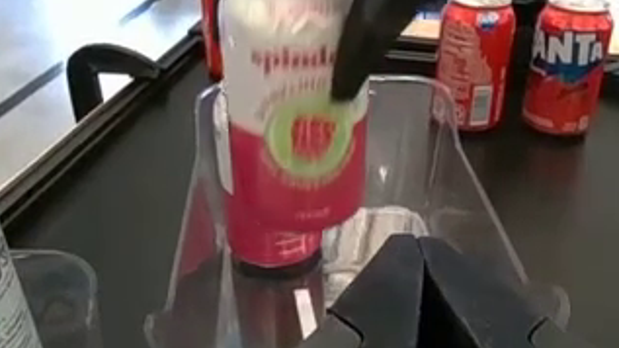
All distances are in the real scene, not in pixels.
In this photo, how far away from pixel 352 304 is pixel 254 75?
208mm

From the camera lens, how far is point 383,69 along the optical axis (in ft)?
2.335

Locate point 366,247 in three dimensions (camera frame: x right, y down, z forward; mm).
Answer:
(41, 52, 452)

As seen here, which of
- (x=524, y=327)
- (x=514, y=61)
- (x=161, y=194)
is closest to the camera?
(x=524, y=327)

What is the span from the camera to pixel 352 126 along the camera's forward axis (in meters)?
0.295

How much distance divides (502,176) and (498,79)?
3.71 inches

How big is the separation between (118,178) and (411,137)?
25.0cm

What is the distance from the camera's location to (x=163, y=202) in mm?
512

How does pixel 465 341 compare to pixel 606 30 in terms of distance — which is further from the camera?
pixel 606 30

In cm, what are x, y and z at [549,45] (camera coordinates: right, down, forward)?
(21.3, -11.3, 54.3)

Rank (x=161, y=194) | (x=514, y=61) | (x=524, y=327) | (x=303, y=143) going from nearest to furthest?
(x=524, y=327) → (x=303, y=143) → (x=161, y=194) → (x=514, y=61)

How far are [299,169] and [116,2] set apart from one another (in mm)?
3518

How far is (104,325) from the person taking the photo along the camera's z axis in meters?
0.406

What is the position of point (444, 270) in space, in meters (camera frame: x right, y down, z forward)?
(0.019, 0.014, 0.088)

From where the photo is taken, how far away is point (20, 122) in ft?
7.979

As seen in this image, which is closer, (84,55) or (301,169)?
(301,169)

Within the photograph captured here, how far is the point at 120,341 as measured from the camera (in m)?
0.394

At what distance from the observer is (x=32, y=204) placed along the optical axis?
50.9 cm

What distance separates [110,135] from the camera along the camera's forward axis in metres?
0.602

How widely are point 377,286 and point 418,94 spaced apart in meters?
0.376

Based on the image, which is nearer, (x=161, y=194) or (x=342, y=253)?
(x=342, y=253)

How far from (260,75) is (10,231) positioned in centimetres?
30.2

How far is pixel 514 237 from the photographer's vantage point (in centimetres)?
46.2
